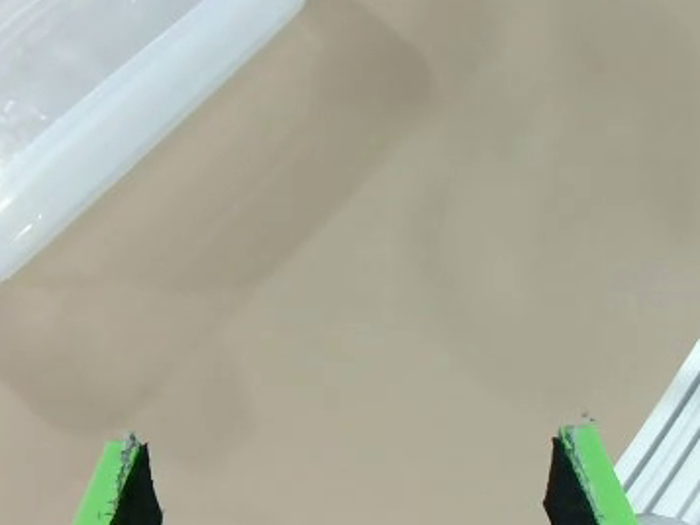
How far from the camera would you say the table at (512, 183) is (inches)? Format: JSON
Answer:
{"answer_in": 17.8}
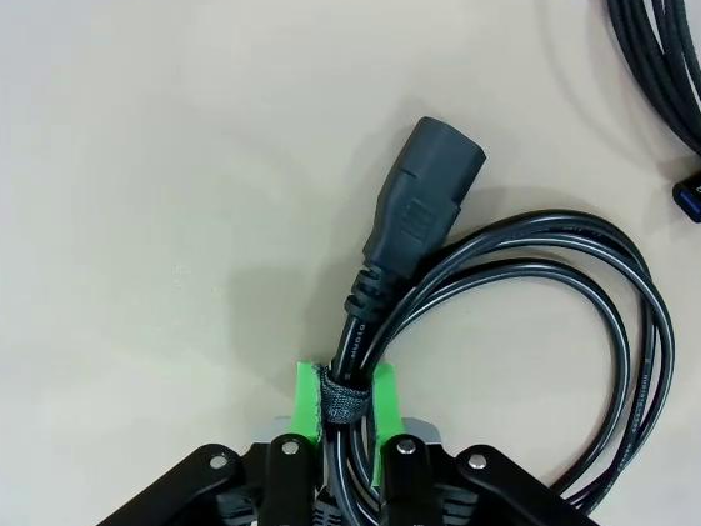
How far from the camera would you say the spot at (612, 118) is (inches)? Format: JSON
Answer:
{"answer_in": 5.4}
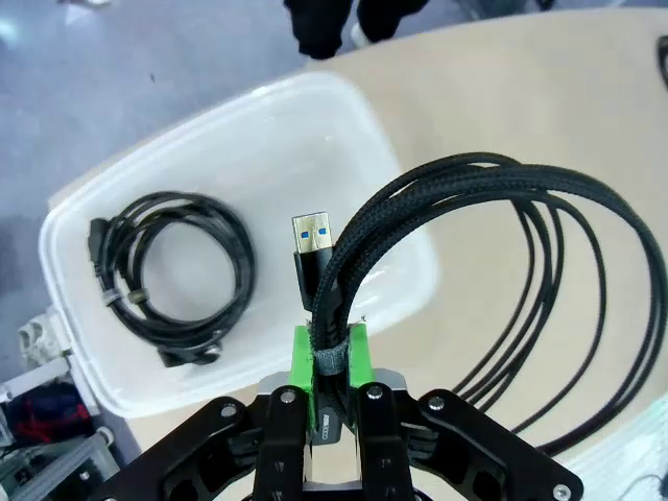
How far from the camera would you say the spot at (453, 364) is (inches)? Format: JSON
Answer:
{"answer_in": 15.8}
